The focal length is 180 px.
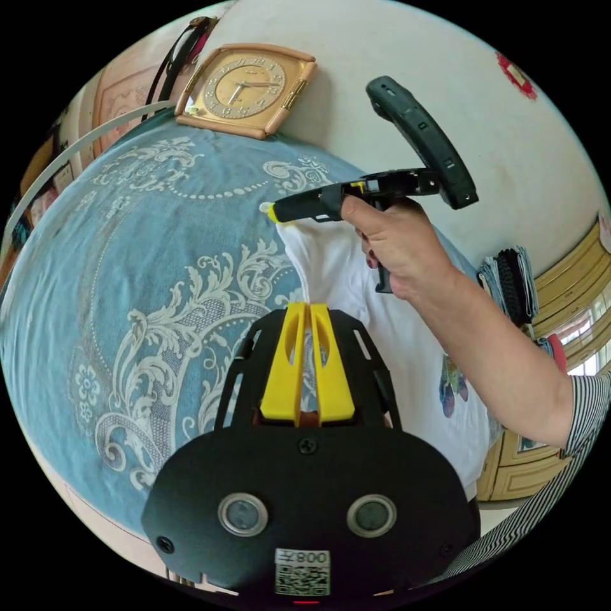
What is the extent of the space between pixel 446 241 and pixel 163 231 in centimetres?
103.1

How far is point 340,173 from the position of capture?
17.11 inches

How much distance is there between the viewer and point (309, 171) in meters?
0.366

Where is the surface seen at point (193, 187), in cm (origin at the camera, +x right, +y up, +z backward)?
(-18.6, 20.1, -21.4)

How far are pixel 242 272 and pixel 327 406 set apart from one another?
0.580ft

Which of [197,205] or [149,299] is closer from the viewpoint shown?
[149,299]

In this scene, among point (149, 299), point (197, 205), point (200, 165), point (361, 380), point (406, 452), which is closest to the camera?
point (406, 452)

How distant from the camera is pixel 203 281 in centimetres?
17.2

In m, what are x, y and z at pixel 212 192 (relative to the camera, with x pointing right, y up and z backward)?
(-0.152, 0.189, -0.225)

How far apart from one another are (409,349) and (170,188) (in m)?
0.470

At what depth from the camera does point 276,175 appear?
0.306 meters

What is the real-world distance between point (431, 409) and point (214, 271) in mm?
380

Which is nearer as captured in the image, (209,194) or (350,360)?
(350,360)

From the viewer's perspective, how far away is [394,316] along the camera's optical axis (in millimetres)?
272

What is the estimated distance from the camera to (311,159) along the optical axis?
1.332 feet

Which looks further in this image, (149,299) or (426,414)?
(426,414)

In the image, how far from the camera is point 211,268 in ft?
0.596

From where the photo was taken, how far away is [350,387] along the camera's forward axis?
6.9 centimetres

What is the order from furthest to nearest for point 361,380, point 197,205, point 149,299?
point 197,205
point 149,299
point 361,380

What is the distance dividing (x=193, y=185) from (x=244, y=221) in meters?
0.128

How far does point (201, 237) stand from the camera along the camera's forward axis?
19.0 centimetres

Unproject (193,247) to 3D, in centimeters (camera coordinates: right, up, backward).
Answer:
(-13.8, 7.6, -18.1)
